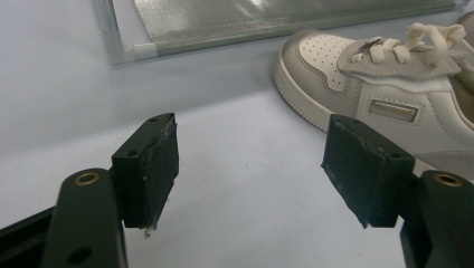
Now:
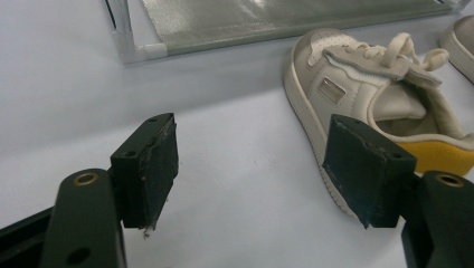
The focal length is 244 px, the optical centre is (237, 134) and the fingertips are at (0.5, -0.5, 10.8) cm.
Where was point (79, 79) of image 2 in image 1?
[66, 81]
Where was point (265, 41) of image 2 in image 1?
[260, 40]
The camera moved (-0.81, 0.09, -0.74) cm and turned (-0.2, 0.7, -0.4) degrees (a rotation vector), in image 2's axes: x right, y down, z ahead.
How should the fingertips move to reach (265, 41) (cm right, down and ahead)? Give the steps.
Same point in image 1: (260, 40)
Lens distortion: small
Corrected for the turn = (260, 40) rotated by (0.2, -0.7, 0.4) degrees = (258, 39)
Parallax in x = 258 - 265 = -7 px, too small to triangulate
Depth by eye ≈ 24.1 cm
Right of the camera = (x - centre x) · depth / focal length = (265 - 237) · 24.1 / 244 = 2.8 cm
Down from the camera = (y - centre y) · depth / focal length = (41 - 134) · 24.1 / 244 = -9.2 cm
Offset = (right, down, depth) - fingertips = (2.8, -9.2, 24.1) - (0.5, -0.5, 10.8) = (2.3, -8.7, 13.3) cm
Between the fingers? no
